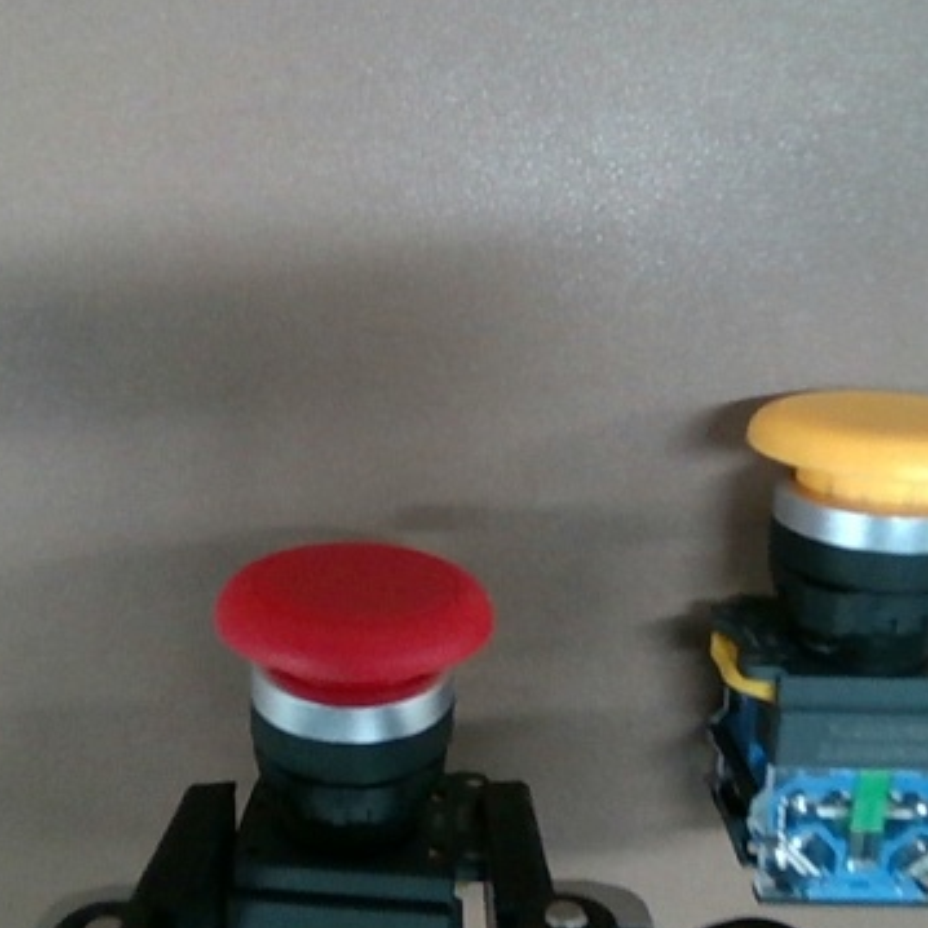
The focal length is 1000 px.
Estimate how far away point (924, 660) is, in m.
0.149
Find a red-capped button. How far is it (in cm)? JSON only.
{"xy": [350, 621], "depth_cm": 13.4}
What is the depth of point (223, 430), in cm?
16.8
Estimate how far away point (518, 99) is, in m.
0.156
